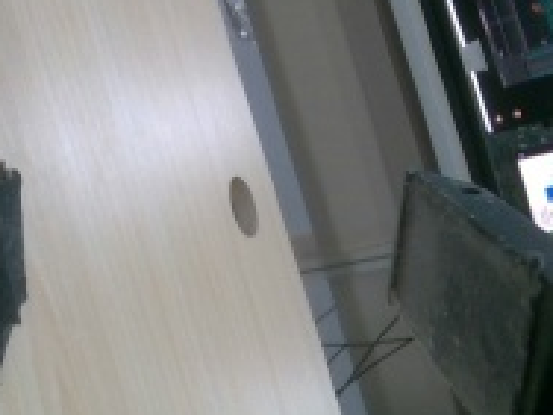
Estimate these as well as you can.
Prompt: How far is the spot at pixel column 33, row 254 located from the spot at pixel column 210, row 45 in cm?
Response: About 32 centimeters.

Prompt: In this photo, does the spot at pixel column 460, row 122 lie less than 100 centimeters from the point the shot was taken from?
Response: No.

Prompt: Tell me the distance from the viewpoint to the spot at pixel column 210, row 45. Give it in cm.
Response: About 54 centimeters.

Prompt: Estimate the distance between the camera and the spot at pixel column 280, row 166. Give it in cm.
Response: About 279 centimeters.

